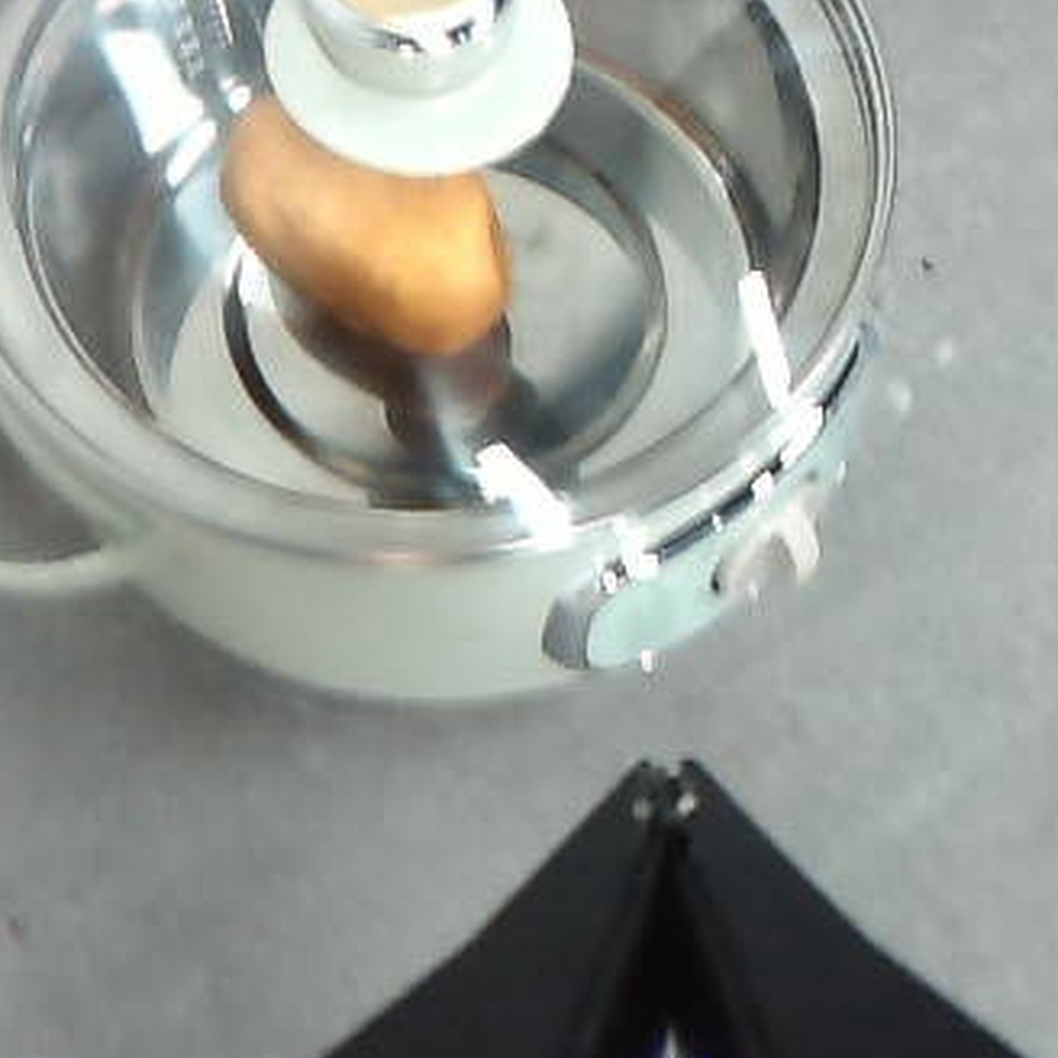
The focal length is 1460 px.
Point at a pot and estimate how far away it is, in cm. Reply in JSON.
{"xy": [508, 514], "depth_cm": 33.6}
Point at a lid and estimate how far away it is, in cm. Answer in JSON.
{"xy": [617, 62], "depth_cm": 46.3}
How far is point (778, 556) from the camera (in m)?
0.386
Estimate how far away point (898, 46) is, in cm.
55.9
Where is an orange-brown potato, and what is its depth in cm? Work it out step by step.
Location: (401, 256)
Opposite edges: (223, 180), (507, 287)
Span in the image = √((507 - 223)² + (287 - 180)²) = 303 px
Physical span ≈ 8.4 cm
Depth = focal length · physical span / span in the image = 1460 · 8.4 / 303 = 40.5 cm
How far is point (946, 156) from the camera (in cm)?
54.2
